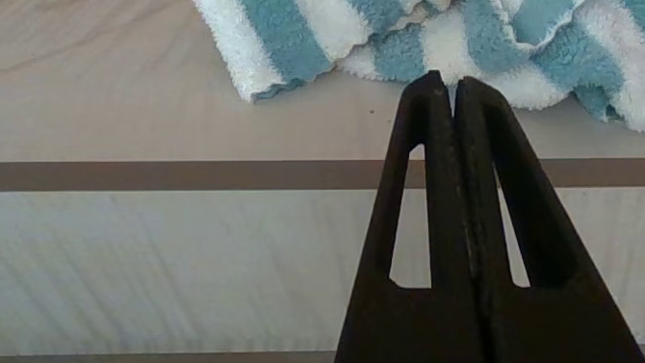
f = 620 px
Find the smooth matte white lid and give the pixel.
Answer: not in this picture
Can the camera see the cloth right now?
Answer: yes
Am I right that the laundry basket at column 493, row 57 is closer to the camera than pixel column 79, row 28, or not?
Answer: not in this picture
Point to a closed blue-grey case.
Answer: not in the image
